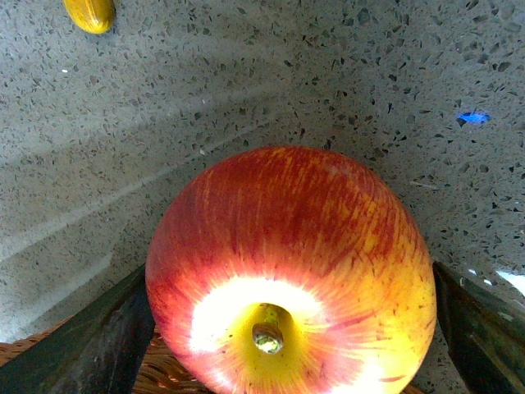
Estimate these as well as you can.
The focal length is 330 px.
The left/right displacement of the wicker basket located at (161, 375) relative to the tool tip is 1.6 in left.
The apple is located 1.6 in from the end effector's fingertips.
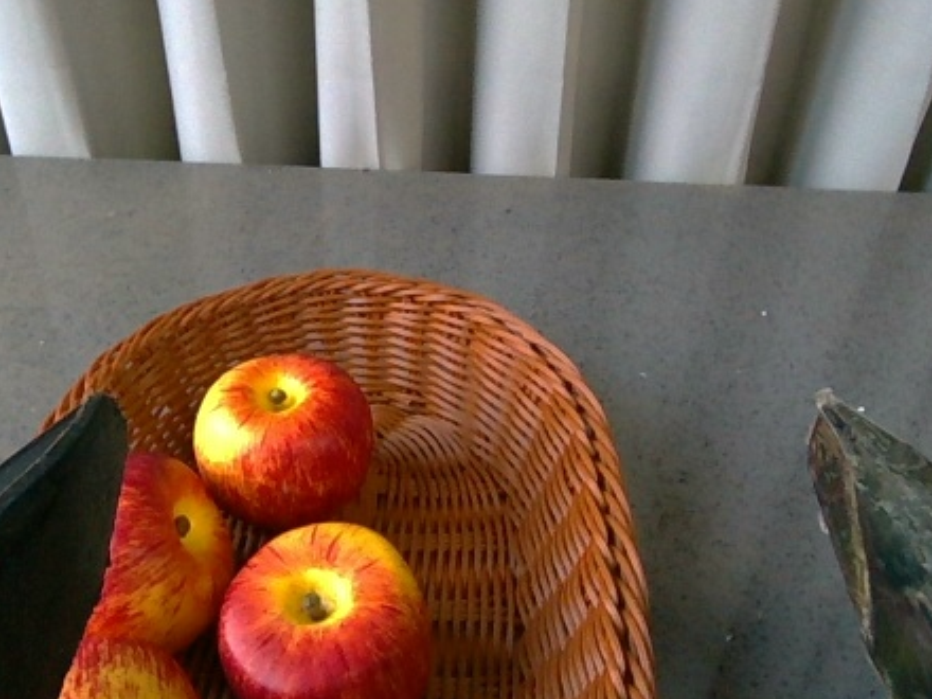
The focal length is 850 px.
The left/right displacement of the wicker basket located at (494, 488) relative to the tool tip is 1.7 in right.
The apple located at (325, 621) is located 7.4 in from the end effector's fingertips.
